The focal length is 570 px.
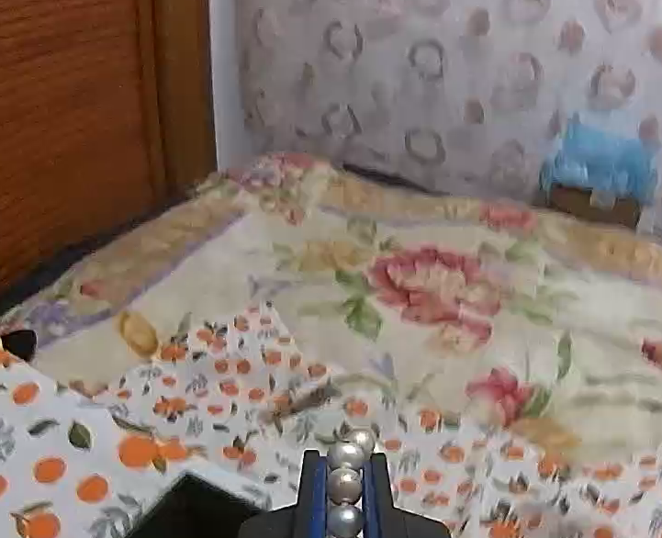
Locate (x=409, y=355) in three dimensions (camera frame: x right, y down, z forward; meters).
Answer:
(0.118, 0.129, 0.836)

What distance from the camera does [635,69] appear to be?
5.217 ft

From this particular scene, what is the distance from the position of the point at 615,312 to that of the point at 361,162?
1369mm

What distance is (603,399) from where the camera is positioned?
0.74 metres

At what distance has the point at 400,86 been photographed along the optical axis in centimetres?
196.0

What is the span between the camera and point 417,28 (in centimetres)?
184.2

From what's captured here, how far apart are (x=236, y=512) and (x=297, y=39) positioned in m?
2.07

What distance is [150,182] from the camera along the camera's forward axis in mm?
1291

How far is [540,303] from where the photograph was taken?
3.195ft

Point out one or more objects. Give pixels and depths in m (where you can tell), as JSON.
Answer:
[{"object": "beaded pearl necklace", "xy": [346, 521]}, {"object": "floral bed", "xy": [486, 300], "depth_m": 0.980}]

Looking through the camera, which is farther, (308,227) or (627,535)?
(308,227)

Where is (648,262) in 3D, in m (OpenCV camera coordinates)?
(0.680, -0.030, 1.082)

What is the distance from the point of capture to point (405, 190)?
138.1 cm

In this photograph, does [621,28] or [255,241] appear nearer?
[255,241]

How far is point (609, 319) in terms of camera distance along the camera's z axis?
0.93 metres

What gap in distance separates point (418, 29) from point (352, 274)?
118.1cm

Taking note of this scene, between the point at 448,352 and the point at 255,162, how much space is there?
81.3 centimetres

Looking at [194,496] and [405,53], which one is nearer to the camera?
[194,496]
